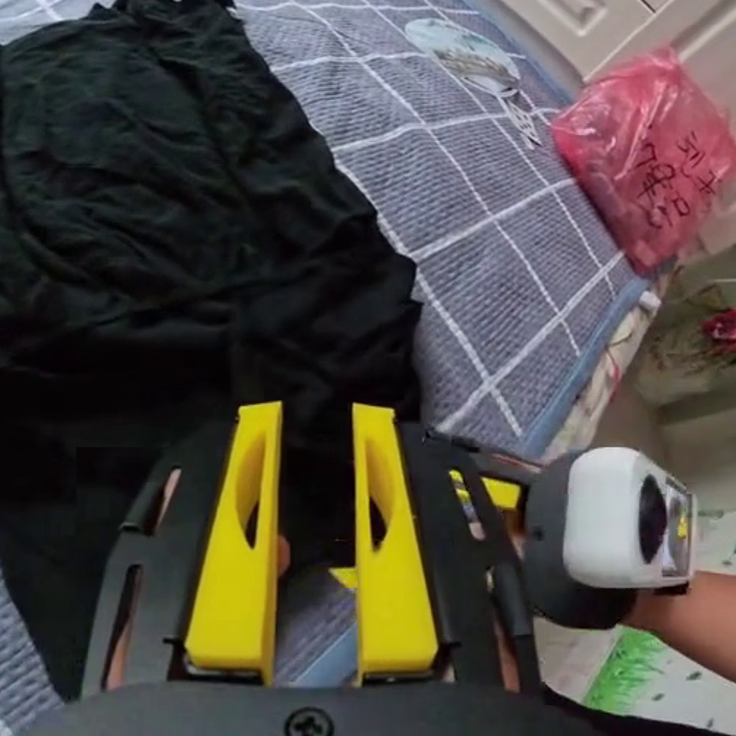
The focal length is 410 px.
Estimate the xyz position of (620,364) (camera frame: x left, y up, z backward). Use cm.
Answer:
(-42.0, 1.4, -62.0)

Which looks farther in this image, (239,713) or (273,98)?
(273,98)

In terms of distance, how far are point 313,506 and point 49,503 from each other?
0.19 m

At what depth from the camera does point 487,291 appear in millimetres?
484

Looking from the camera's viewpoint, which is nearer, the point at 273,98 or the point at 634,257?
the point at 273,98

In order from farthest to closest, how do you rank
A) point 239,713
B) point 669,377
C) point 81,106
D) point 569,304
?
1. point 669,377
2. point 569,304
3. point 81,106
4. point 239,713

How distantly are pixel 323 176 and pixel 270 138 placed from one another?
75 millimetres

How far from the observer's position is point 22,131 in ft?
0.89

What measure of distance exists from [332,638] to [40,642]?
8.60 inches

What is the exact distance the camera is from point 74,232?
25.5cm

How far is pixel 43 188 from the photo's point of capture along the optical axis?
0.26 metres

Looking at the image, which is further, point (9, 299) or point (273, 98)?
point (273, 98)

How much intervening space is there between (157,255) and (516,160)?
0.57 meters

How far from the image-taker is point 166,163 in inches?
12.48

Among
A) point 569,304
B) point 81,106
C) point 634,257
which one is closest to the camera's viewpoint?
point 81,106

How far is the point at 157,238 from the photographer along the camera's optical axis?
0.30 metres

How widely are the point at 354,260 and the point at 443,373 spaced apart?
14.3 cm

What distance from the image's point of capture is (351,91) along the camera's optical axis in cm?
49.4

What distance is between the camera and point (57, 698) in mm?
170

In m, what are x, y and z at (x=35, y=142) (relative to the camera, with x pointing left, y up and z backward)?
(0.294, 0.219, -0.269)

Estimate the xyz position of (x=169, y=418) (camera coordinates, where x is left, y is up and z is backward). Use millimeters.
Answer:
(143, -35, -273)

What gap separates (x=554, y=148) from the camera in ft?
2.27

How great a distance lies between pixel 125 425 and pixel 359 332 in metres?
0.21
